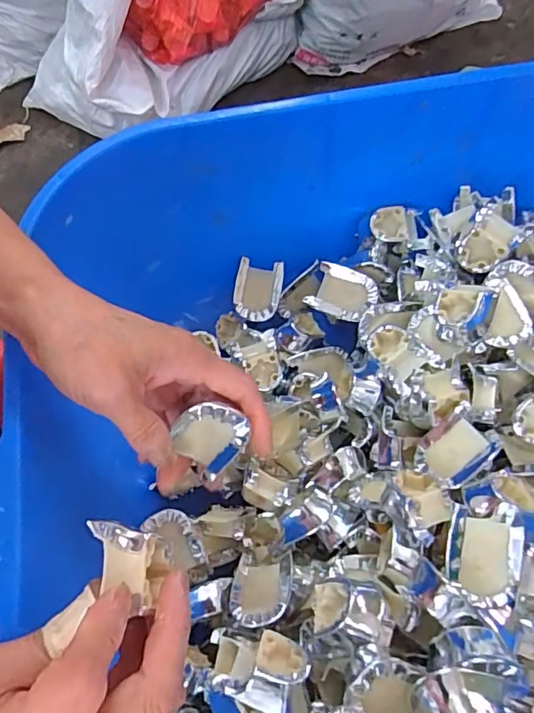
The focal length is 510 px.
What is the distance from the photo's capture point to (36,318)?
239 mm

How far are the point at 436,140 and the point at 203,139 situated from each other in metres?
0.19

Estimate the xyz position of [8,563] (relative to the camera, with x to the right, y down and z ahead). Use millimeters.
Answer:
(-132, 104, 262)

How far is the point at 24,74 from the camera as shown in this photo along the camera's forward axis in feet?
3.70

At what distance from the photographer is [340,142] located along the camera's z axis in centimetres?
39.1

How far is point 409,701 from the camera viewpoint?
0.901ft

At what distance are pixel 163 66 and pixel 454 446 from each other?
98.1cm

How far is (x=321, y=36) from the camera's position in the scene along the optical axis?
3.604 ft

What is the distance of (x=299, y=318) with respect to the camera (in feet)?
1.49

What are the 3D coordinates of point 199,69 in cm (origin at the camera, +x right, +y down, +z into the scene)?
(-14.2, -60.0, 102.3)

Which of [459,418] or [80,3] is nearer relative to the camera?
[459,418]

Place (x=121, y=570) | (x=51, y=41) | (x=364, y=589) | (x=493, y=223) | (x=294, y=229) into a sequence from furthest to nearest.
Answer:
(x=51, y=41) > (x=294, y=229) > (x=493, y=223) > (x=364, y=589) > (x=121, y=570)

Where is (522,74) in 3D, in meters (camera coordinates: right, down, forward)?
(0.187, -0.208, 0.377)

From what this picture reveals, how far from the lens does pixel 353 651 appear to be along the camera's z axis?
0.29m

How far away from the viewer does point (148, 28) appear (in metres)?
0.96

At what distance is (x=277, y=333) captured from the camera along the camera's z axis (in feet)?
1.46

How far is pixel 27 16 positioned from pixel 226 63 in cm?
43.9

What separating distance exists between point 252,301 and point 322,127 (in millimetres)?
152

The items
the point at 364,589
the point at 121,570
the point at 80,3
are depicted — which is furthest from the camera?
the point at 80,3

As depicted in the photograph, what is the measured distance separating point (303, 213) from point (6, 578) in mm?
334

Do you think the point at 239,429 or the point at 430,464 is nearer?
the point at 239,429

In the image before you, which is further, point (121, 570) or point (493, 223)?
point (493, 223)

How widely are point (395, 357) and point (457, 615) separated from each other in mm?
160
